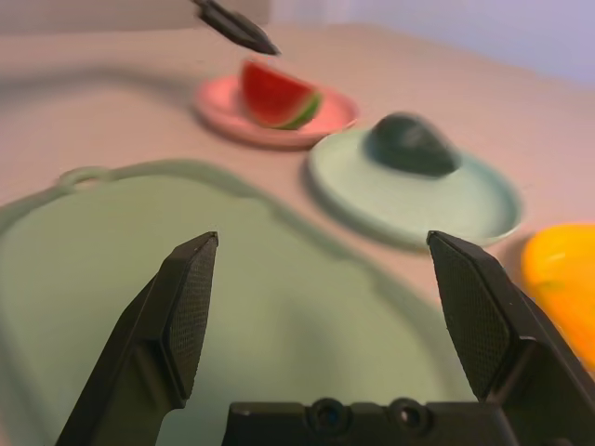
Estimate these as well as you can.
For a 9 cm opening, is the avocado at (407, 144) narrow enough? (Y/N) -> Y
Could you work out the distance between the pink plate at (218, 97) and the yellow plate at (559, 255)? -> 38.2 cm
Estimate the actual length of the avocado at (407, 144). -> 8.5 cm
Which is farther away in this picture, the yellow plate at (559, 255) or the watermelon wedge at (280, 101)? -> the watermelon wedge
